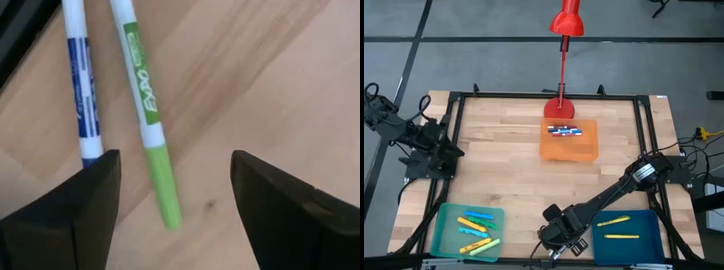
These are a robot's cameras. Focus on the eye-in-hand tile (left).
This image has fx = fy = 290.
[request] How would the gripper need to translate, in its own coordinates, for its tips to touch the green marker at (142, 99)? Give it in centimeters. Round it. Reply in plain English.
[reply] Shift 1 cm left, 2 cm up and 4 cm forward.
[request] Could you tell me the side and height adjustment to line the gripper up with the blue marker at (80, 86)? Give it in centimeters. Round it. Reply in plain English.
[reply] Move the gripper 4 cm left and 2 cm up.
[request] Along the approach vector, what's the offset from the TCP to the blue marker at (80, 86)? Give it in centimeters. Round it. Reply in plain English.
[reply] Roughly 5 cm.
